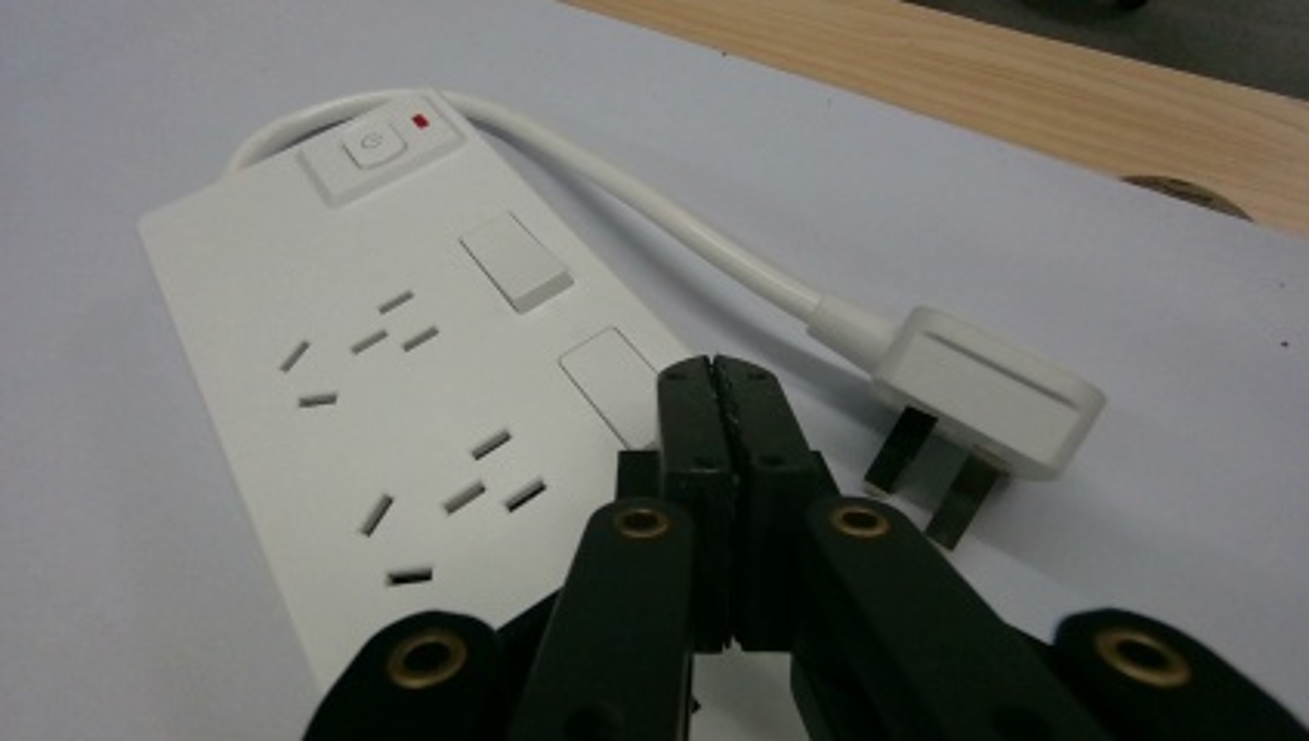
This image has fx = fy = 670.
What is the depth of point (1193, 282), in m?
0.164
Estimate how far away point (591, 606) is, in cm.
5.9
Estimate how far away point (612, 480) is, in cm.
11.8
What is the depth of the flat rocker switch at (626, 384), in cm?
13.0
